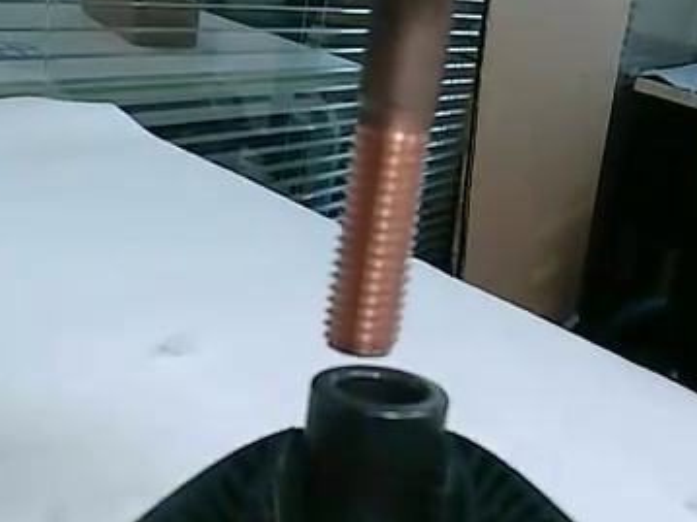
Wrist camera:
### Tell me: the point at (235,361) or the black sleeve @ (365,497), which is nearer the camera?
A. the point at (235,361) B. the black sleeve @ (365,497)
B. the black sleeve @ (365,497)

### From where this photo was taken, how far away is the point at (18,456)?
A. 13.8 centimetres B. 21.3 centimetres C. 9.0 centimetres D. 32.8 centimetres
D. 32.8 centimetres

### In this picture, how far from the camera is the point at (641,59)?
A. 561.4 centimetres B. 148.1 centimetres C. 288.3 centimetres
B. 148.1 centimetres

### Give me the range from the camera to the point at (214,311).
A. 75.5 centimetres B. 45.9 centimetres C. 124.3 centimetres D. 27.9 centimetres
B. 45.9 centimetres

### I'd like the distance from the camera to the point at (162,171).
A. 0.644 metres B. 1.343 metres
A. 0.644 metres

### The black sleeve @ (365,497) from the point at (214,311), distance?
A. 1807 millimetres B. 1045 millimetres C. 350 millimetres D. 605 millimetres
C. 350 millimetres

